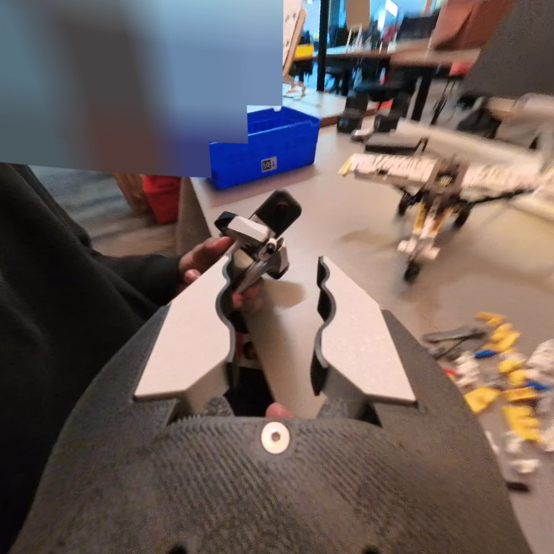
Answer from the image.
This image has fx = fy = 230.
Input: depth from camera for the surface at (34,385)
Output: 15.5 centimeters
Input: What is the distance between the camera and the surface at (535,275)?
Output: 29.9 centimeters
Input: Estimate how far the surface at (535,275) lies from the surface at (206,250) in the physical scene.
Output: 41.1 centimeters
Input: Range to the surface at (441,131)?
Output: 70.7 centimeters
Input: What's the distance from my viewpoint to the surface at (67,186)?
Output: 254.5 centimeters
Input: How far do you reckon the surface at (441,131) is from the surface at (470,120)?
Output: 267.7 centimeters
Input: Estimate depth: the surface at (470,120).
Output: 248.8 centimeters
